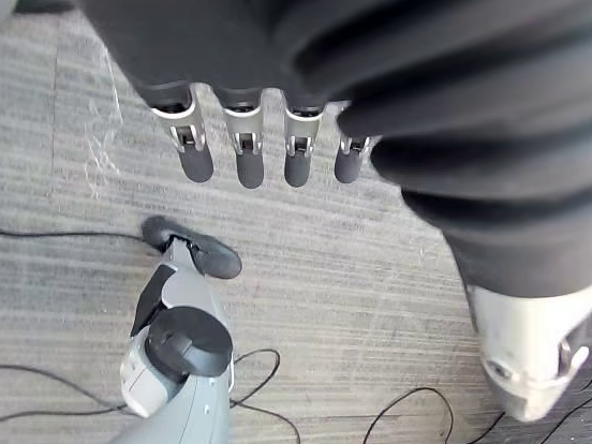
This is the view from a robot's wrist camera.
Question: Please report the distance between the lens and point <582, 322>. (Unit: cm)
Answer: 8.5

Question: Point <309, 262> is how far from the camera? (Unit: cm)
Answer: 71.9

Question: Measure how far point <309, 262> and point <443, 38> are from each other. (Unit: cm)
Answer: 67.8

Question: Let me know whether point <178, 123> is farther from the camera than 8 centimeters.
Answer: yep

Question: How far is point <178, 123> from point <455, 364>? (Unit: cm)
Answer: 106.0

